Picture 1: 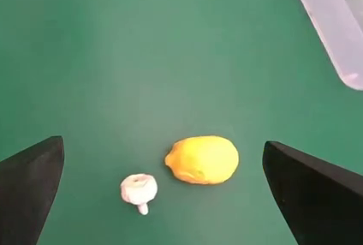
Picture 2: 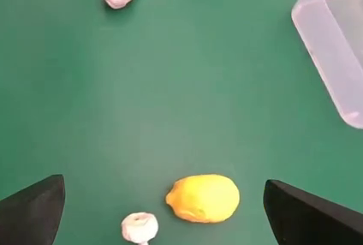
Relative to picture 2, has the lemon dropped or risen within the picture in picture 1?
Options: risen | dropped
risen

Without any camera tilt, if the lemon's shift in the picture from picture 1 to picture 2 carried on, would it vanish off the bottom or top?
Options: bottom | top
bottom

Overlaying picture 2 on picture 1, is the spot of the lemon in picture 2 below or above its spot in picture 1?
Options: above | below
below

